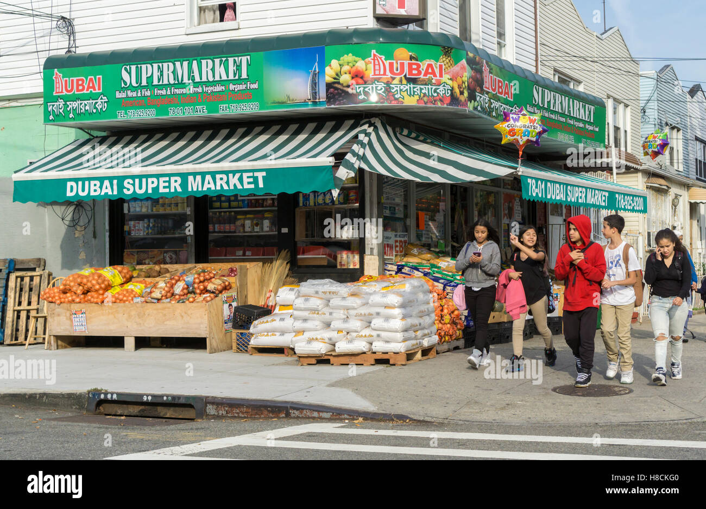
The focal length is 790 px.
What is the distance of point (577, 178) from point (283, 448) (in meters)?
9.98

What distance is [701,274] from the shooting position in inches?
766

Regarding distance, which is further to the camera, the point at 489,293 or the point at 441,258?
the point at 441,258

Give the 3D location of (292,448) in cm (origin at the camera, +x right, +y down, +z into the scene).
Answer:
(-47, 152, 620)

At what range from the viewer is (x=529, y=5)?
17938 mm

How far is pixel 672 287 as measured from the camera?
8828mm

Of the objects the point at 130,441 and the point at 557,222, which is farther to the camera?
the point at 557,222

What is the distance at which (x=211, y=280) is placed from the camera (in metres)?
12.4

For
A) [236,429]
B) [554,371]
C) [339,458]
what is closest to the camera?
[339,458]

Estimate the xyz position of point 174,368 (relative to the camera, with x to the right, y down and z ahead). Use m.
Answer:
(-2.39, 1.53, 10.60)

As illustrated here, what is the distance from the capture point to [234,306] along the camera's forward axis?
12.4m

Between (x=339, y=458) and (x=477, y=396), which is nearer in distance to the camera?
(x=339, y=458)

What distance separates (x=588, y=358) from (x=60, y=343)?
8.57 m

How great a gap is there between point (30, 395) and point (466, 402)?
16.3 feet

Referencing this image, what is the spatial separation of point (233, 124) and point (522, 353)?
6840 millimetres

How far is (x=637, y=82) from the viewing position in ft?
88.7

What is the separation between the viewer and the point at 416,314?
10719 millimetres

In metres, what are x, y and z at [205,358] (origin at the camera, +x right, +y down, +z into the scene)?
(-2.13, 1.51, 11.45)

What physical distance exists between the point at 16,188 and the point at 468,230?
764 centimetres

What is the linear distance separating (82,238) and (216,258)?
275cm

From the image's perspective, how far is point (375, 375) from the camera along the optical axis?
970 centimetres

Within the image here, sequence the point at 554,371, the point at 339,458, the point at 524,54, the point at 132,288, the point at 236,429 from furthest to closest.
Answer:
the point at 524,54 > the point at 132,288 > the point at 554,371 > the point at 236,429 > the point at 339,458

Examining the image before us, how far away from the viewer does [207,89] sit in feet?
43.1
